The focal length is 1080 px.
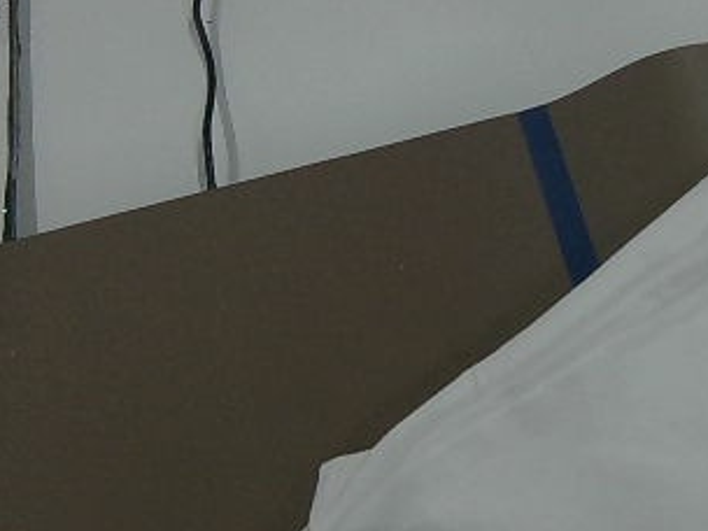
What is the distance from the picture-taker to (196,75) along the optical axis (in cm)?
54.3

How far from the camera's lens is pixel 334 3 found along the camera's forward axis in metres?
0.549

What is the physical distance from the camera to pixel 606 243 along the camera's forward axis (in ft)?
1.084

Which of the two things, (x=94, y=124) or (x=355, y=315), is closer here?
(x=355, y=315)

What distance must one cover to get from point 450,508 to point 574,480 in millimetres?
35

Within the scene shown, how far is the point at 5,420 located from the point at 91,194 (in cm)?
18.9

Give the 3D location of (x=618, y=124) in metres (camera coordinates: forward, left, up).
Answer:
(0.348, -0.087, 0.046)

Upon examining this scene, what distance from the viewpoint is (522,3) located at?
0.524 metres

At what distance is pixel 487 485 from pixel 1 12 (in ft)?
1.334

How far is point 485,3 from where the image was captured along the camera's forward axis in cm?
52.9

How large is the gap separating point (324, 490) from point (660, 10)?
0.312 meters

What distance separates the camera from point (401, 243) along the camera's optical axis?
13.67 inches

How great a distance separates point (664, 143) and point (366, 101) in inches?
7.92

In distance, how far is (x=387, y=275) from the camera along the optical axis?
1.125ft

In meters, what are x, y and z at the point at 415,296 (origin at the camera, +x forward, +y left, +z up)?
(0.337, -0.019, -0.010)

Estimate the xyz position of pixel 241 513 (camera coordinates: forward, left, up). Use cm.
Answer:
(31.7, 3.2, -7.0)

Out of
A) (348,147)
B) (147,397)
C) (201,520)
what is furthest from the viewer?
(348,147)

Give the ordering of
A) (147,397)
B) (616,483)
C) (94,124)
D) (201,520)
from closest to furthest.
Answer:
1. (616,483)
2. (201,520)
3. (147,397)
4. (94,124)

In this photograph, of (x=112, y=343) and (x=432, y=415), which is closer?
(x=432, y=415)

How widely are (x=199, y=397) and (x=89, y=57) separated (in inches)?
11.11

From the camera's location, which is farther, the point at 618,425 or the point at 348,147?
the point at 348,147

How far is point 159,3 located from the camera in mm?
572

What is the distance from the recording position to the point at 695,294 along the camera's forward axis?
315 mm
